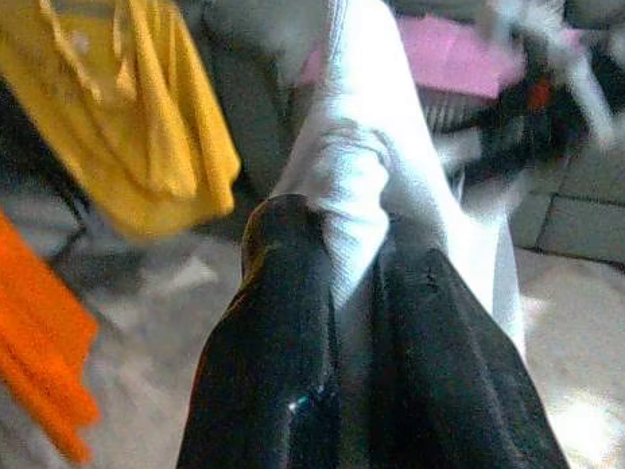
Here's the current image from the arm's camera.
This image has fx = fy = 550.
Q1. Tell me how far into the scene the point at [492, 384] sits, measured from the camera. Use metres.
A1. 0.060 metres.

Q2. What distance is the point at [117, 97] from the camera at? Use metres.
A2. 0.877 metres.

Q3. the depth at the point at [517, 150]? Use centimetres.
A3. 29.3 centimetres.

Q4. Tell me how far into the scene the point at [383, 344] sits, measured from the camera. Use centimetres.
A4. 6.9 centimetres.

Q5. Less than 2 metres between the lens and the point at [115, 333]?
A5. Yes.

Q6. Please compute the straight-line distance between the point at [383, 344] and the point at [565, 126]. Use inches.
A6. 10.1 inches.

